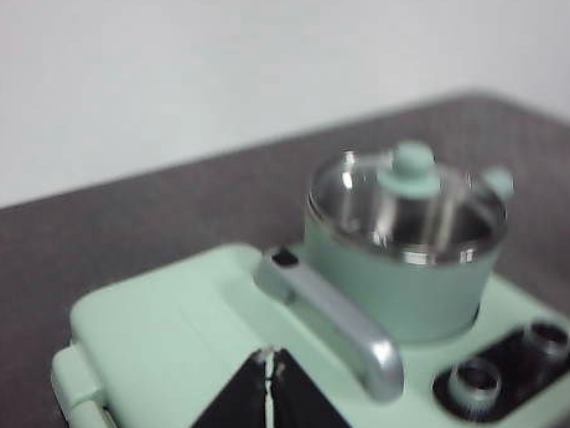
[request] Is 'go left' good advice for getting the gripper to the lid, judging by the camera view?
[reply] no
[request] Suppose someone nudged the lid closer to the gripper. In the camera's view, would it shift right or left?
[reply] left
